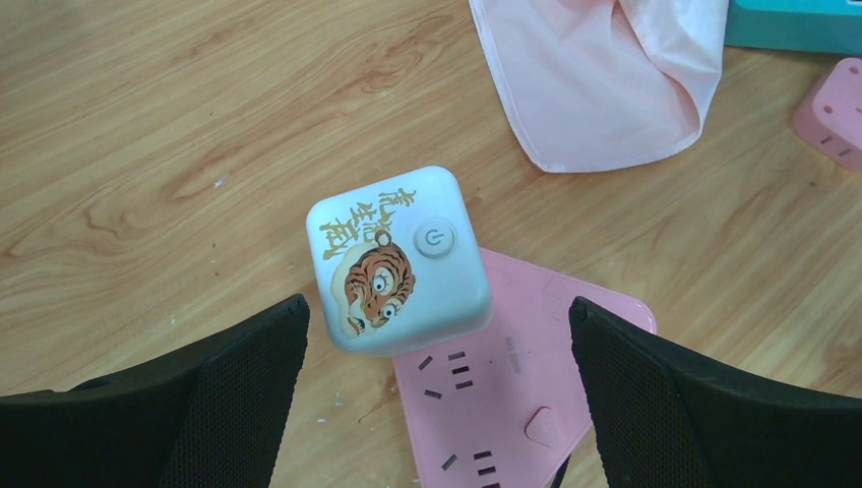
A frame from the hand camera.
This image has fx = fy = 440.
Input: Would a block dropped immediately to the image-left of the pink plug located at column 827, row 117 crowd the space between the pink plug located at column 827, row 117 and the white cube socket located at column 399, row 268?
Output: Yes
Input: Sweeping the pink plug located at column 827, row 117 closer to the white cube socket located at column 399, row 268: fingers go on which side of the pink plug located at column 827, row 117, left or right, in the camera view?
Output: Right
Input: Rotating the picture 90 degrees counterclockwise, which would sit farther left, the teal power strip located at column 815, row 25 or the pink plug located at column 827, row 117?
Output: The teal power strip
Input: Suppose the lens is sharp at the distance of the white cube socket located at column 399, row 268. Is the pink plug located at column 827, row 117 blurry from being behind the focus or in front of the focus?
Output: Behind the focus
Input: As the wrist camera sees it, which direction, left or right, takes the gripper away from contact with the teal power strip located at column 815, row 25?
Output: Left
